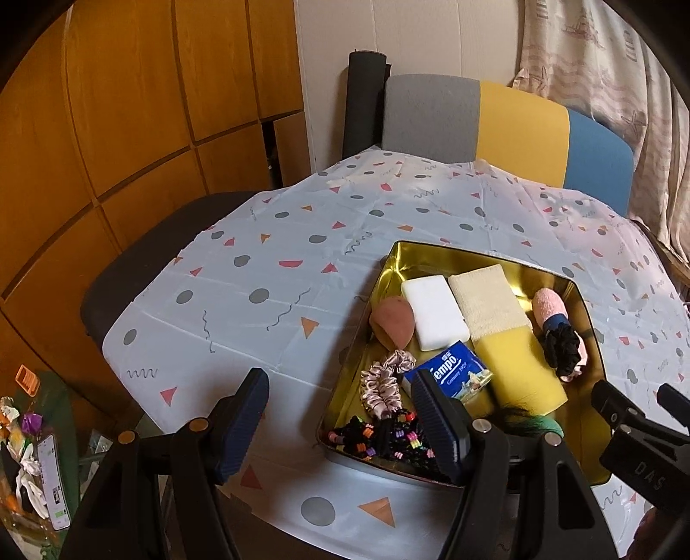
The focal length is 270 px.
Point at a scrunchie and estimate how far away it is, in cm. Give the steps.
Pixel: (379, 391)
Opposite edges: (373, 416), (393, 352)
Span in pixels = √((393 - 373)² + (416 - 352)²) = 67 px
Actual span ≈ 6.1 cm
Distance from the camera = focal length × actual span / span in pixels = 270 × 6.1 / 67 = 24.6 cm
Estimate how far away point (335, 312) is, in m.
0.331
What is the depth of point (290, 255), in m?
0.426
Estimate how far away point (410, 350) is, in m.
0.278
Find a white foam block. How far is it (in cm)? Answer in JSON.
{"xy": [439, 323], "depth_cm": 27.5}
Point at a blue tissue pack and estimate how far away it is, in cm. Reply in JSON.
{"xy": [458, 372], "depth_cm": 22.2}
